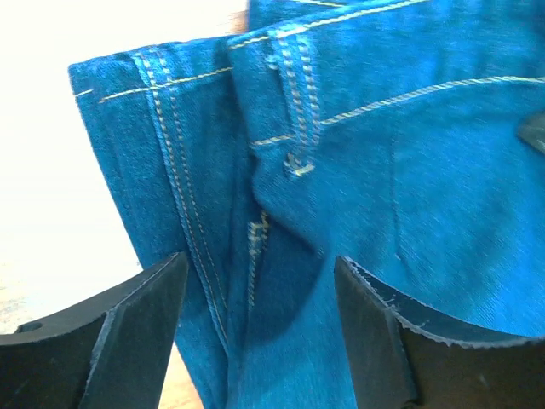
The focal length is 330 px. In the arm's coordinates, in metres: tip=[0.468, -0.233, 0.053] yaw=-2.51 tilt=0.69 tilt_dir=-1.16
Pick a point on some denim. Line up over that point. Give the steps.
Denim: at (351, 129)
Going straight down, the gripper lands at: (254, 250)
Gap right in the picture ≈ 0.038 m
Gap up in the picture ≈ 0.058 m
Picture right, in the arm's axes = (cos(yaw), sin(yaw)) = (cos(-2.51), sin(-2.51)) = (-0.807, -0.590)
Picture up, in the arm's axes = (-sin(yaw), cos(yaw)) = (0.590, -0.807)
Move = gap right × picture right + gap up × picture up = 0.038 × (-0.807, -0.590) + 0.058 × (0.590, -0.807) = (0.004, -0.069) m
Goal = tip + move = (0.468, -0.233) + (0.004, -0.069) = (0.472, -0.302) m
Distance to move = √(0.004² + (-0.069)²) = 0.069 m
Lined up before the move (within 0.02 m)? 0.069 ≥ 0.02, so no
